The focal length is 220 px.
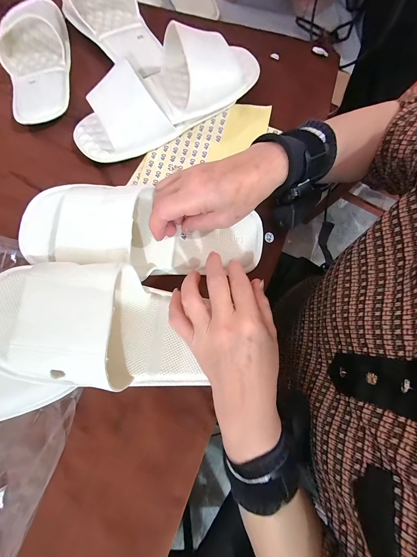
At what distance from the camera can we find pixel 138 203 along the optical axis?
0.895 ft

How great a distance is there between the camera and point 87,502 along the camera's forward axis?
0.23 meters

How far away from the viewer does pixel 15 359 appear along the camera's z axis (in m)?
0.20

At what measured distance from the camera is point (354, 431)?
18.6cm

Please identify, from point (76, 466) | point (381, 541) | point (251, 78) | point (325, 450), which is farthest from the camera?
point (251, 78)

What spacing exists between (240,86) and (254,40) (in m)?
0.11

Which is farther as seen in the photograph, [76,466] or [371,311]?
[76,466]

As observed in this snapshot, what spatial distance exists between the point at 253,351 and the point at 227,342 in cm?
2.2

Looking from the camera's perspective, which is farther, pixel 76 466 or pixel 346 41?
pixel 346 41

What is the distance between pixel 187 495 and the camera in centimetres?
23.4

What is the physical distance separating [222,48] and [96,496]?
1.848ft

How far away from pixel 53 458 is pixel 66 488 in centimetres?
3.4

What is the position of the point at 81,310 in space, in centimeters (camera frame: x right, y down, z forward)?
(-10.9, 2.7, 19.1)

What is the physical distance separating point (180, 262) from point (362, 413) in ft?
0.74

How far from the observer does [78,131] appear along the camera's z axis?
0.32m

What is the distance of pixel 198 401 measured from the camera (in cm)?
25.1

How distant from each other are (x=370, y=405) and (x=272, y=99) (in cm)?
39.3

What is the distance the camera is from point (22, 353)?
0.20 m

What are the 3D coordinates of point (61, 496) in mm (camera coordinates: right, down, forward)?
(-154, 229, 231)

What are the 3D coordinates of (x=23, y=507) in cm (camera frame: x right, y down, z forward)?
(-18.5, 22.9, 22.1)

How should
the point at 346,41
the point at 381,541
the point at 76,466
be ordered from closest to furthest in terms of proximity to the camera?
the point at 381,541 < the point at 76,466 < the point at 346,41

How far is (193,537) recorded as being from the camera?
2.724ft

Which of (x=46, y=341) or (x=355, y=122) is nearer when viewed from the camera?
(x=46, y=341)
